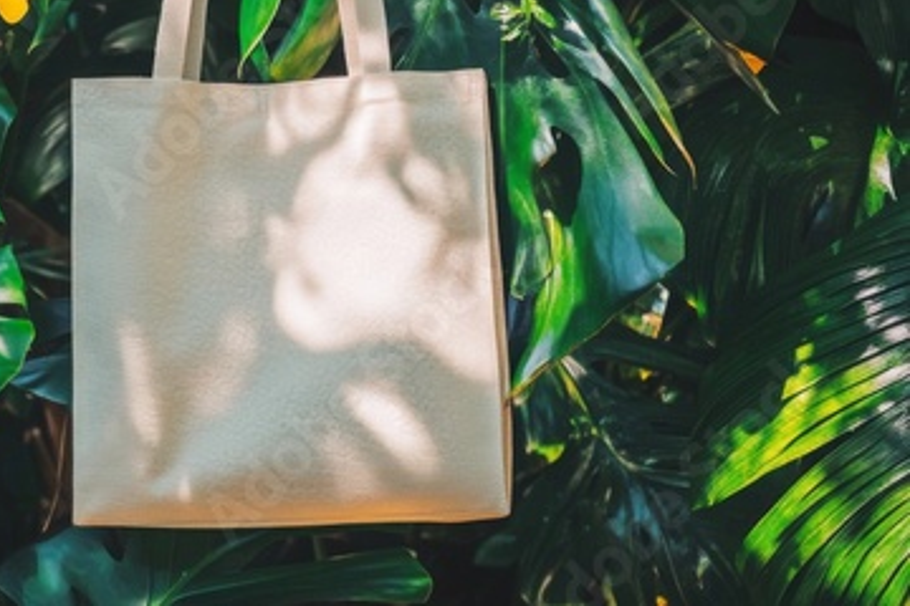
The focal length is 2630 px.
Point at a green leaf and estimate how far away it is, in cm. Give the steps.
Pixel: (577, 213)
Edge pixels: (562, 79), (590, 337)
Span in pixels = sqrt((590 - 562)^2 + (337 - 79)^2) = 260 px
Physical span: about 21.5 cm
Depth = focal length * physical span / span in pixels = 2630 * 21.5 / 260 = 217.5 cm
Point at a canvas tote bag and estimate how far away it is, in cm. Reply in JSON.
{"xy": [284, 261], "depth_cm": 214.4}
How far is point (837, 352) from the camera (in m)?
2.281
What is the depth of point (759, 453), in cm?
226.5
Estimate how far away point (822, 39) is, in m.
2.529
